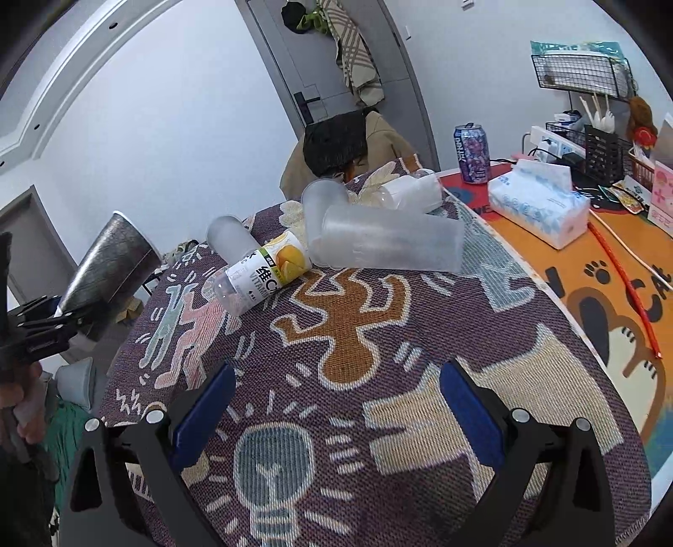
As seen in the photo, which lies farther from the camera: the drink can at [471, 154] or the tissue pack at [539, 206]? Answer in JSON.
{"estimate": "drink can"}
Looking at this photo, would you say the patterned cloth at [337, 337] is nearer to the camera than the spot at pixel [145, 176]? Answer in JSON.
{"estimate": true}
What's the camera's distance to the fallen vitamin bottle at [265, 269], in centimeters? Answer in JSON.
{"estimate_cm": 31.7}
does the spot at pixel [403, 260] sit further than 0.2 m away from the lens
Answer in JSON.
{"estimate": true}
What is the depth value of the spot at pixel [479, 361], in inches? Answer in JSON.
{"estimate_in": 7.1}
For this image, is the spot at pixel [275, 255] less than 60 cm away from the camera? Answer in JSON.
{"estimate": true}
